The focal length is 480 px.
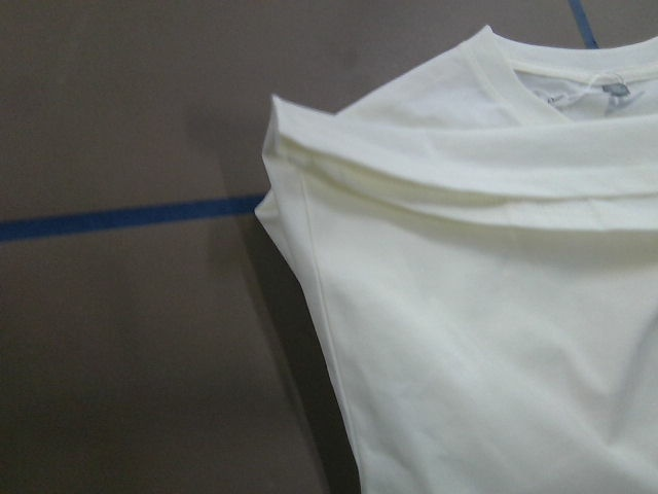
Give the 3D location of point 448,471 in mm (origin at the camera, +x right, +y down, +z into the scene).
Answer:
(52, 98, 210)

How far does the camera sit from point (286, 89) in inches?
10.53

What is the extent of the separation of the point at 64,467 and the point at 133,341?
0.057m

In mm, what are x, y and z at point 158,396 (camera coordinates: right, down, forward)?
(-75, 65, 211)

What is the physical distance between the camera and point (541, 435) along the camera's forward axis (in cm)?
22.6

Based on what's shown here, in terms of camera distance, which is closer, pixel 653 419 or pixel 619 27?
pixel 653 419

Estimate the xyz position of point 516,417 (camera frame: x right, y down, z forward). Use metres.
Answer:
(0.088, 0.079, 0.225)

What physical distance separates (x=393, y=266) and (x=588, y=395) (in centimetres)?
12.0

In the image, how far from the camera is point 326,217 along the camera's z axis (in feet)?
0.790

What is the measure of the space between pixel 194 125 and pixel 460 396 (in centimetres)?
18.8

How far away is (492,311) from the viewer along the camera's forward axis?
246 mm

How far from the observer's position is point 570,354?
0.813 ft

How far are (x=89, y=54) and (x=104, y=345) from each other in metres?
0.151

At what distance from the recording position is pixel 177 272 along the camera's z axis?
0.748 ft

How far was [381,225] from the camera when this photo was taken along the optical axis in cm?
24.6

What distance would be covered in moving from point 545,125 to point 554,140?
12 millimetres

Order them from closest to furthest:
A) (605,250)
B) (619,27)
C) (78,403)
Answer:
(78,403)
(605,250)
(619,27)

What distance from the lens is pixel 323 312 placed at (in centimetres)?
22.1

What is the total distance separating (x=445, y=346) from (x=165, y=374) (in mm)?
129

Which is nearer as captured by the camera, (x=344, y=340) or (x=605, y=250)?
(x=344, y=340)

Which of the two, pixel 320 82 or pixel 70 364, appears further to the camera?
pixel 320 82

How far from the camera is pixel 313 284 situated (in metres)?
0.223

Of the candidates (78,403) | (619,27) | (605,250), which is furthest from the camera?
(619,27)
